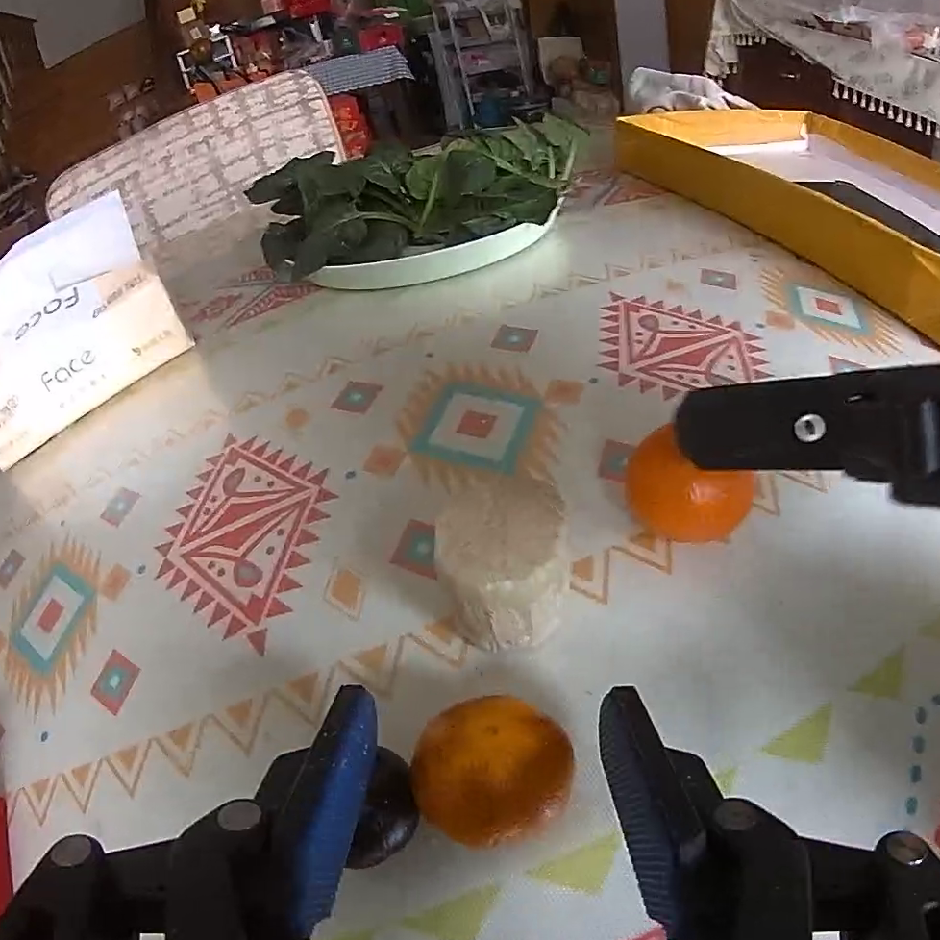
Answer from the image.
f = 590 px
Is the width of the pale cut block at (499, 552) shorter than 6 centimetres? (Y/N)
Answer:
Y.
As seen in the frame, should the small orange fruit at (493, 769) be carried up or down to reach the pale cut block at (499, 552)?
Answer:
Up.
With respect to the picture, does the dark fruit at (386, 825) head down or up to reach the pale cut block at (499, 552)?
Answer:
Up.
